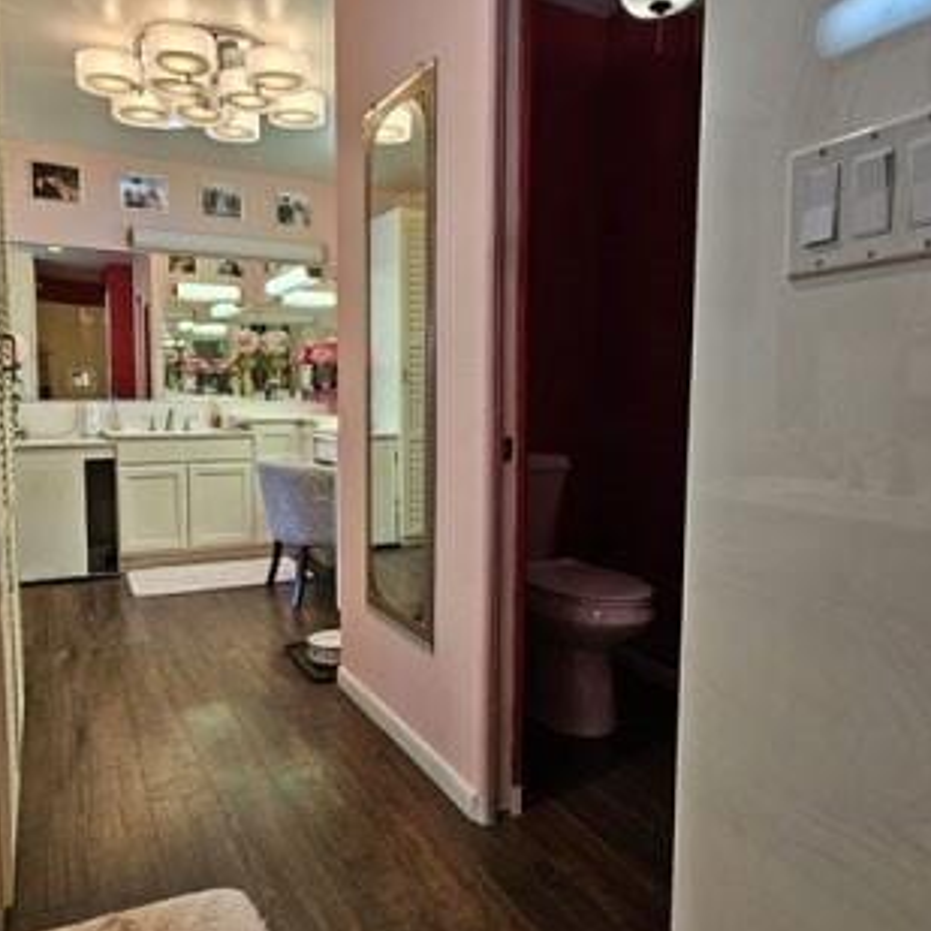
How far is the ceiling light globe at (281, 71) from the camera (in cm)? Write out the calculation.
Edge pixels: (246, 71), (307, 71)
Actual size: about 24.9 cm
Size in the image = 307 - 246 = 61 px
Focal length: about 800 px
Distance = focal length * actual size / size in the image = 800 * 24.9 / 61 = 326.6 cm
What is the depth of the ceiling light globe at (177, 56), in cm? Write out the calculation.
Edge pixels: (138, 52), (217, 52)
Actual size: about 30.9 cm
Size in the image = 217 - 138 = 79 px
Distance = focal length * actual size / size in the image = 800 * 30.9 / 79 = 312.9 cm
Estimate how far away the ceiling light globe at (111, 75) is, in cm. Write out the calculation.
Edge pixels: (75, 73), (138, 73)
Actual size: about 26.7 cm
Size in the image = 138 - 75 = 63 px
Distance = focal length * actual size / size in the image = 800 * 26.7 / 63 = 339.0 cm
